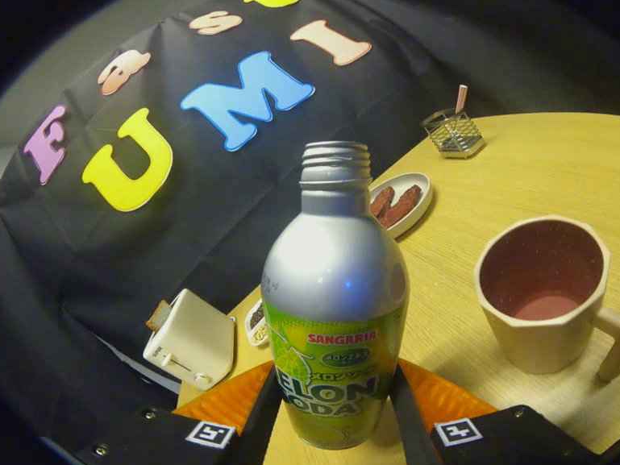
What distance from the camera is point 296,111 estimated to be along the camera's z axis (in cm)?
70.8

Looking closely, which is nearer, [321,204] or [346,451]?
[321,204]

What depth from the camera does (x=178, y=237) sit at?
2.218 feet

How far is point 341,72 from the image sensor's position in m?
0.704

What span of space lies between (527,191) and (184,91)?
89.7 cm

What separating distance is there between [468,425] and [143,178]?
83.1 centimetres

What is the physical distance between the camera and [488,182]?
347 millimetres

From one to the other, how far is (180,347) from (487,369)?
16.46 inches

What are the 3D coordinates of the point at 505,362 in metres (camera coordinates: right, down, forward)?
(0.152, 0.113, 0.140)

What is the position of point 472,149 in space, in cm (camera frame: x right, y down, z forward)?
(32.0, -20.5, 43.8)

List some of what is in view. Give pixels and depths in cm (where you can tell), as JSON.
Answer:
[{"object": "white toaster-like box", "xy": [193, 339], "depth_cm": 37.0}, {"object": "silver bottle", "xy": [334, 298], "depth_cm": 8.2}, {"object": "small dish", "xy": [255, 322], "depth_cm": 44.9}, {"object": "wire holder", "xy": [454, 134]}, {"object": "cream cup", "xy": [543, 294]}, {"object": "oval plate", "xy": [401, 201], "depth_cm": 45.4}]

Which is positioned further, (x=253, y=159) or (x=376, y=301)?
(x=253, y=159)

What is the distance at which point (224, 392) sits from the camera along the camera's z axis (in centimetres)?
9.4

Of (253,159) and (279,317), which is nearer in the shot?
(279,317)

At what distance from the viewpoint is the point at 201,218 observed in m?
0.687

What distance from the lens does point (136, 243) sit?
64.7 cm

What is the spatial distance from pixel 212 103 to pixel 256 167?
0.281 metres

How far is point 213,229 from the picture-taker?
0.696m
